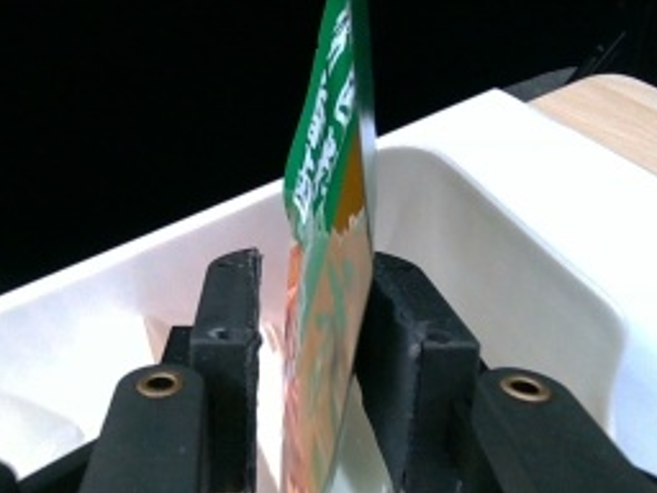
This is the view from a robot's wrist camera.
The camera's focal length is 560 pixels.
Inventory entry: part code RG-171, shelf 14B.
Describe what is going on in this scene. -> A black two-fingered gripper has a thin, printed green and tan packet standing between its fingers. Behind and below it is a white, smooth-sided bin. The background beyond the bin is very dark, with a bit of light wood-coloured surface at the upper right.
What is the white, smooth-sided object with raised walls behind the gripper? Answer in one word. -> Bin
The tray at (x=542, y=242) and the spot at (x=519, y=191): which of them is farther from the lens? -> The spot at (x=519, y=191)
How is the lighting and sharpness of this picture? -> Bright foreground, dark background, slightly soft
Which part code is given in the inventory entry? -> The part code in the entry is RG-171.
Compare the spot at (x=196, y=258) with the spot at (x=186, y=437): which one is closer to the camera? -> The spot at (x=186, y=437)
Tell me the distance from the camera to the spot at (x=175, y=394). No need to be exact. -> About 0.07 meters
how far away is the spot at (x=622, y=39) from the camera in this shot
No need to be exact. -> About 1.29 meters
